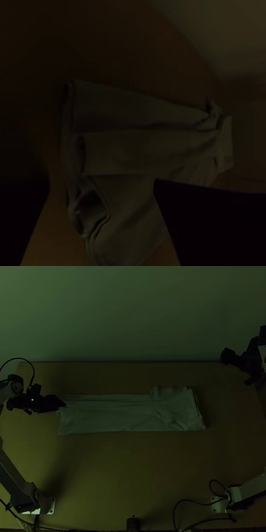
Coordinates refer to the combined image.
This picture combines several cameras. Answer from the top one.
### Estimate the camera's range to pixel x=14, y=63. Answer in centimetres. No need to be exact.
9 centimetres from the camera.

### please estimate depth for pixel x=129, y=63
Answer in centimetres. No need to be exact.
19 centimetres, roughly.

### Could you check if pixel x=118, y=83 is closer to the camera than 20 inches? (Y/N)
Y

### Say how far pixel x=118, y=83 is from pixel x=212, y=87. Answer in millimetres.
Just about 550 millimetres.

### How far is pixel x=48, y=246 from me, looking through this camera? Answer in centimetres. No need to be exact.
Depth: 10 centimetres.

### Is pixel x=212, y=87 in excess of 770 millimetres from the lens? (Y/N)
N

